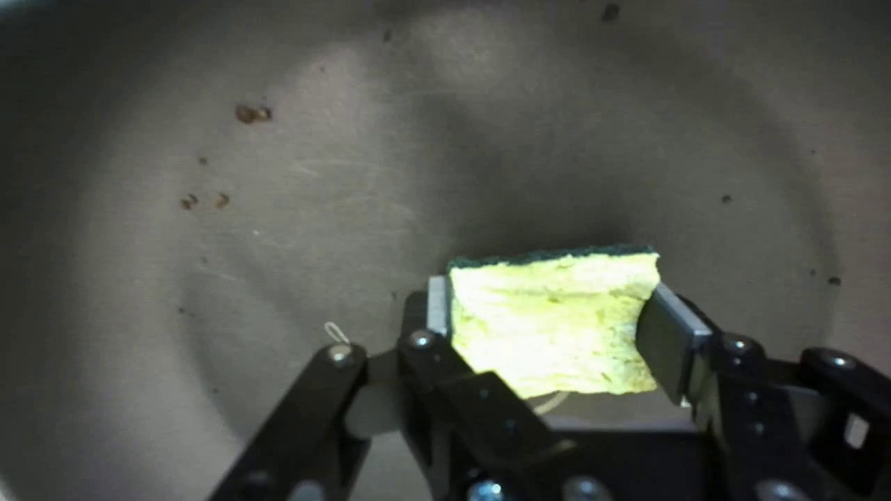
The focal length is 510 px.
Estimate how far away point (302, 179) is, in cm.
16.2
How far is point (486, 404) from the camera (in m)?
0.094
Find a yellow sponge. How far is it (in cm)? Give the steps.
Pixel: (557, 321)
Edges: (552, 253), (560, 392)
Size in pixels = √((560 − 552)² + (392 − 253)²) = 139 px
Real size ≈ 4.5 cm
Depth = focal length × real size ÷ size in pixels = 510 × 4.5 ÷ 139 = 16.5 cm
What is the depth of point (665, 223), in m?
0.161
